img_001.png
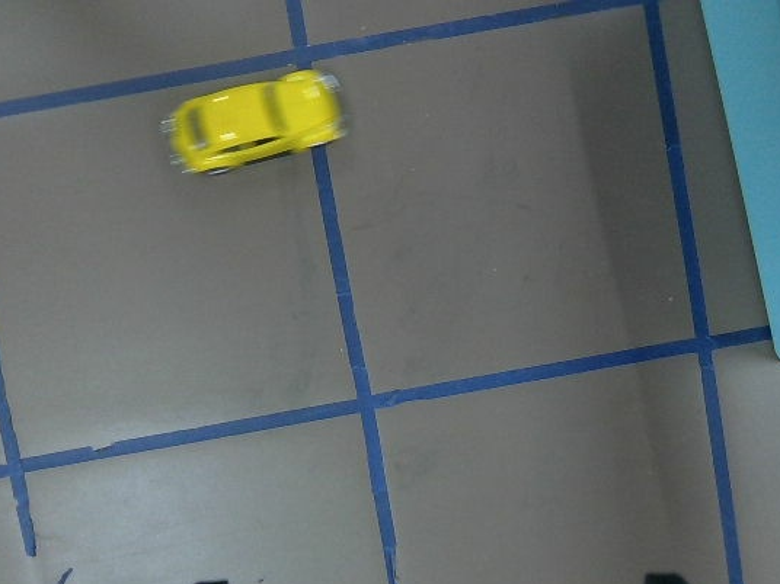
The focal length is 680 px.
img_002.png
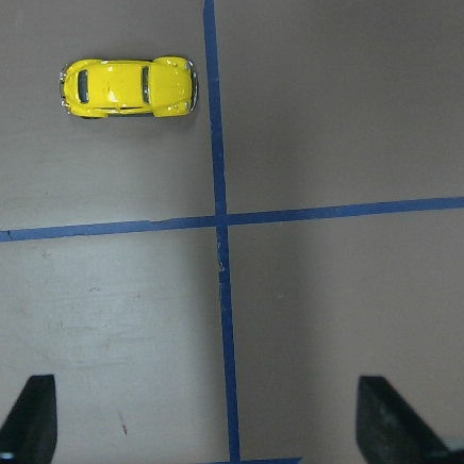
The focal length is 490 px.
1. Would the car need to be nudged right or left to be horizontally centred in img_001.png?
Right
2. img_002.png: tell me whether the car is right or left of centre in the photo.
Left
